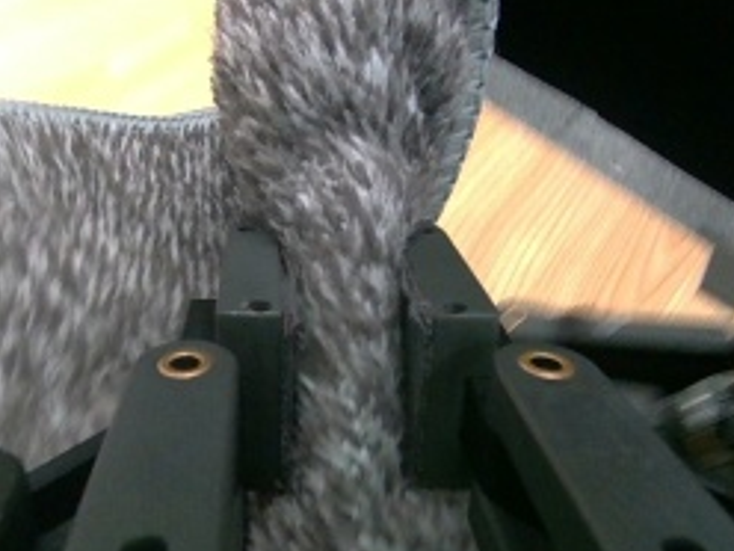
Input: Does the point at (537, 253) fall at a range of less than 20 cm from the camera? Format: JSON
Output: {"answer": false}
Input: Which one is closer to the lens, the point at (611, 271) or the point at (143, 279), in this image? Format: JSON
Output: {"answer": "point at (143, 279)"}
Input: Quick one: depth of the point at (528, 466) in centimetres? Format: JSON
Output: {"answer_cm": 6.8}
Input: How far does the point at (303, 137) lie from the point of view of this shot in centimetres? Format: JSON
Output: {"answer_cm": 9.9}
